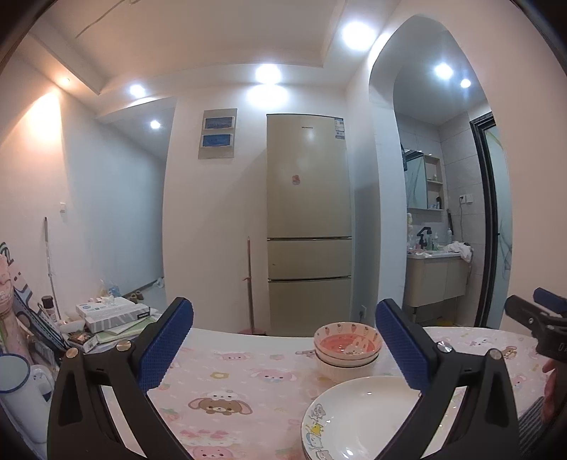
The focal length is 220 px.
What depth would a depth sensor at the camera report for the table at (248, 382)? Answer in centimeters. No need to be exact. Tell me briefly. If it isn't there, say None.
The camera is 32 centimeters from the table at (248, 382).
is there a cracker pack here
No
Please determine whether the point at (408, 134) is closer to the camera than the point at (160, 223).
Yes
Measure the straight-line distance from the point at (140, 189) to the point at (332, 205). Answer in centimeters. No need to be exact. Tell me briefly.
Looks like 310 centimeters.
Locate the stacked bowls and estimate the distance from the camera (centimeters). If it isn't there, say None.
(348, 349), 37 centimeters
